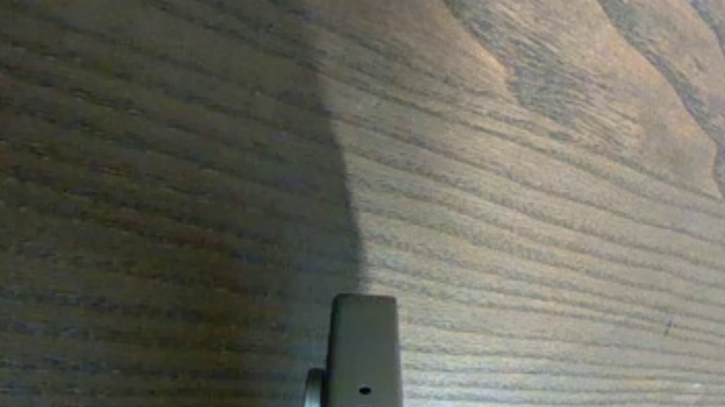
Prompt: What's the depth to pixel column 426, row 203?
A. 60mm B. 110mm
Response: B. 110mm

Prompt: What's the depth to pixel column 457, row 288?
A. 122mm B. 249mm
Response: A. 122mm

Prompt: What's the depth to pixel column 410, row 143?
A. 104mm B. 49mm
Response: A. 104mm

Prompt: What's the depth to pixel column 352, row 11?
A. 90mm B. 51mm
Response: A. 90mm

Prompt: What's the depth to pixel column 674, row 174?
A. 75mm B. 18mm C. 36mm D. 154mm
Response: D. 154mm

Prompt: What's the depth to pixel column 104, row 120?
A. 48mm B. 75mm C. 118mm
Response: B. 75mm

